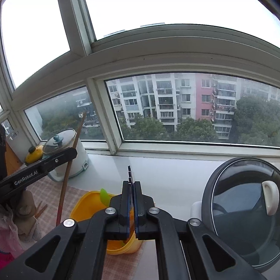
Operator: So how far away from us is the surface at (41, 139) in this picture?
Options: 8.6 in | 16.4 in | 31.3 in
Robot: 31.3 in
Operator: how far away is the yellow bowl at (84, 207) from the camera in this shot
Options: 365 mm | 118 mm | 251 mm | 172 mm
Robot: 251 mm
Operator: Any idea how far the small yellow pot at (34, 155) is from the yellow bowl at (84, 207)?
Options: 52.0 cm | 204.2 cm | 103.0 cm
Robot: 52.0 cm
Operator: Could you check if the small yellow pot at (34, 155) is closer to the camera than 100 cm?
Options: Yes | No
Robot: Yes
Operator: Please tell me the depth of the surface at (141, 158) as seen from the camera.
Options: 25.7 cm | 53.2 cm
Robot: 53.2 cm
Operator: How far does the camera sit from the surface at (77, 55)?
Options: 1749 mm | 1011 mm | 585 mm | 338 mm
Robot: 338 mm
